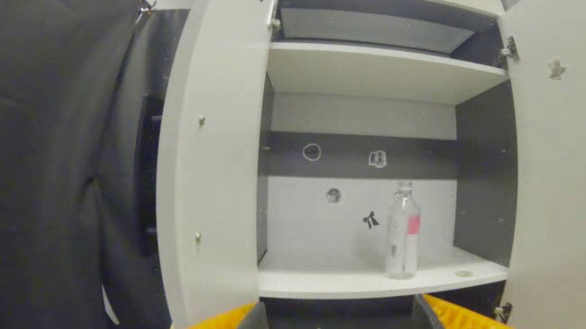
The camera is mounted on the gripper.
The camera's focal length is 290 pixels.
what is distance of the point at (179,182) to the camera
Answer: The range from the camera to the point at (179,182) is 18.4 centimeters.
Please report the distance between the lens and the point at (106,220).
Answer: The distance from the camera to the point at (106,220) is 83.8 centimeters.
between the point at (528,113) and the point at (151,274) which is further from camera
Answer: Seen from the camera, of the point at (528,113) and the point at (151,274) the further one is the point at (151,274).
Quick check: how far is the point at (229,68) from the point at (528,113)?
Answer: distance from the point at (229,68) to the point at (528,113) is roughly 52.3 centimeters
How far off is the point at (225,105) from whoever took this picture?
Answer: The camera sees the point at (225,105) at a depth of 27.0 centimeters.
